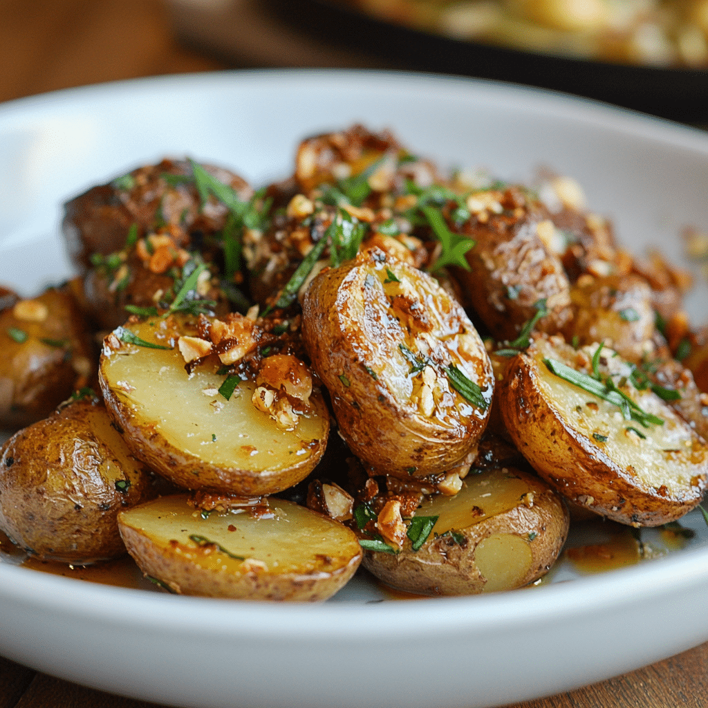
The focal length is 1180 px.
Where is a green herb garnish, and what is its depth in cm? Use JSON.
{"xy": [602, 391], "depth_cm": 26.5}
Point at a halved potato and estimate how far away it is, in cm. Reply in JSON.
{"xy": [241, 550], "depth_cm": 23.3}
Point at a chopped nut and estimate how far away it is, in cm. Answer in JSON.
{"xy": [391, 523], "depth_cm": 25.1}
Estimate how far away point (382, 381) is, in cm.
24.0
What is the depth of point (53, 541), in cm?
25.5
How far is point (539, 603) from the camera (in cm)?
20.8
